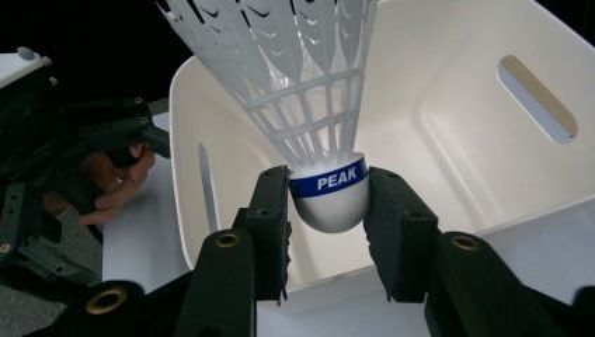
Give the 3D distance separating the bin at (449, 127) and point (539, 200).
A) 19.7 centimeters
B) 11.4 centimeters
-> B
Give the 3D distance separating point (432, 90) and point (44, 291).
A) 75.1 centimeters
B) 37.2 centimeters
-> B
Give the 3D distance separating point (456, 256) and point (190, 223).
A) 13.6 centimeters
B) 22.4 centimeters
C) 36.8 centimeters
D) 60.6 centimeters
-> A
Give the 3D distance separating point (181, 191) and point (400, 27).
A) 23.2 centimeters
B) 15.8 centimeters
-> A
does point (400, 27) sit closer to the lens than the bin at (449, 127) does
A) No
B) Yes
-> B
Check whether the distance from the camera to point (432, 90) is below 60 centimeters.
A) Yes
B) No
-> A
